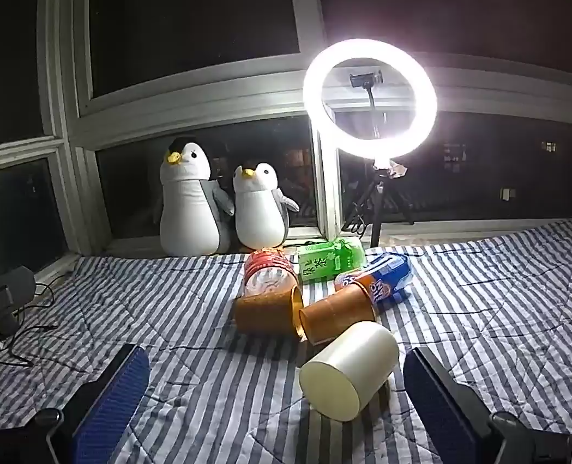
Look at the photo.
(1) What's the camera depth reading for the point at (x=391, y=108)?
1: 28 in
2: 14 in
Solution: 1
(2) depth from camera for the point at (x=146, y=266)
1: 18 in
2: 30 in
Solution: 2
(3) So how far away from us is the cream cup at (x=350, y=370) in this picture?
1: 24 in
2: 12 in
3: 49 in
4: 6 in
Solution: 2
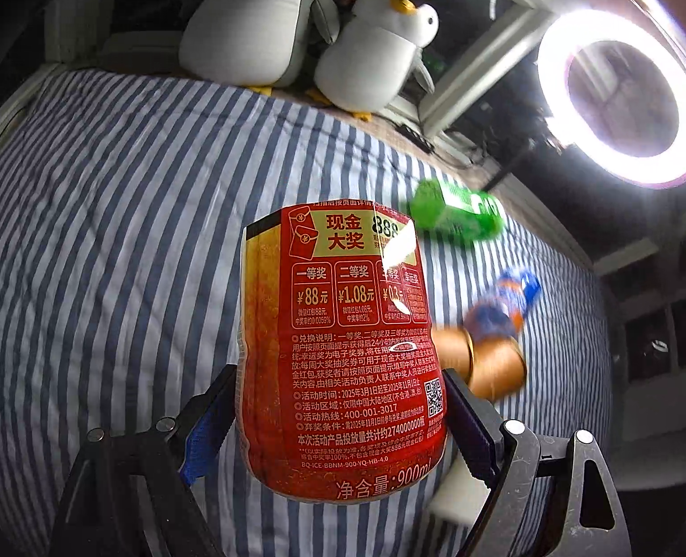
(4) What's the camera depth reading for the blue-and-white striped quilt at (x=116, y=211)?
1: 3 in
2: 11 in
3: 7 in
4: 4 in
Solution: 3
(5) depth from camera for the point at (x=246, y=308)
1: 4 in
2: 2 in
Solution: 1
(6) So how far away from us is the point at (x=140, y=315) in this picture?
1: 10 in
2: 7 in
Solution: 2
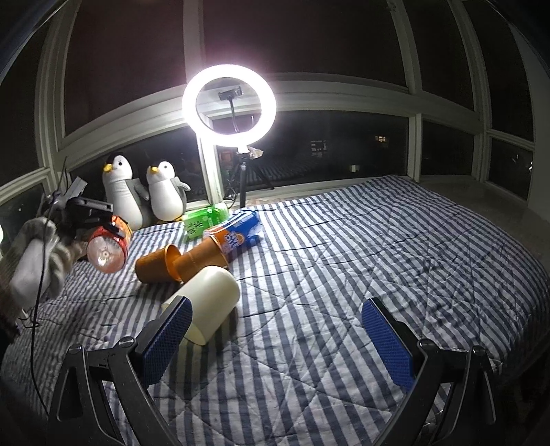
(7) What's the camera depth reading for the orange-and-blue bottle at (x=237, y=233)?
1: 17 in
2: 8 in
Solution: 1
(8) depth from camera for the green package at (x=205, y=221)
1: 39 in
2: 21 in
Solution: 2
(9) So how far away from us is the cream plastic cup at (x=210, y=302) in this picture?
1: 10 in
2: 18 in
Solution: 1
